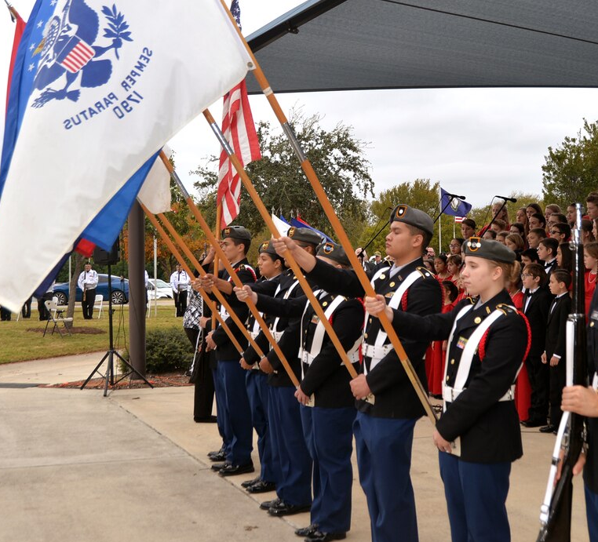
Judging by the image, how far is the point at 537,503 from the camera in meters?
6.60

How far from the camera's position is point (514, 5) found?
330 inches

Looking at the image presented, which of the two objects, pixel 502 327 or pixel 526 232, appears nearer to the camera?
pixel 502 327

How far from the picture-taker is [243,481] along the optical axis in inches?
296

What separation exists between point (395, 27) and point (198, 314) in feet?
16.1

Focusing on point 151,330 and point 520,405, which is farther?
point 151,330

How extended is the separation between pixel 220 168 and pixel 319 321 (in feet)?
8.53

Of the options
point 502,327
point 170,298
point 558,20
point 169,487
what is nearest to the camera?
point 502,327

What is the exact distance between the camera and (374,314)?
4256mm

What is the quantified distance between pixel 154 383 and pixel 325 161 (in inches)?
696

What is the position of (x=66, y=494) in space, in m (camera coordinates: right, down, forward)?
(-1.79, 1.72, 7.01)

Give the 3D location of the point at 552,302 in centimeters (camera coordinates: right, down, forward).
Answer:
(271, 33, 1002)

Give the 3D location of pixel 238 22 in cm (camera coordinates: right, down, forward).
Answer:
(-53, -219, 799)

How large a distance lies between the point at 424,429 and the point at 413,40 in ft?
13.6

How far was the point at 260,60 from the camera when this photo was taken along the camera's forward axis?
10683 millimetres

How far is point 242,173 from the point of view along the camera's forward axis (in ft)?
16.6

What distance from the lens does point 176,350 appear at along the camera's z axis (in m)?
14.5

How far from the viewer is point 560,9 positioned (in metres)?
8.38

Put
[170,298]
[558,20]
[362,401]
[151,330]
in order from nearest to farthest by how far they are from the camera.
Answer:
[362,401] → [558,20] → [151,330] → [170,298]

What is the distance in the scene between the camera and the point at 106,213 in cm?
532

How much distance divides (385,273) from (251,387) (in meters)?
2.75

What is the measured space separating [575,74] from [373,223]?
42.2m

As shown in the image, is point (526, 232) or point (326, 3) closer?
point (326, 3)
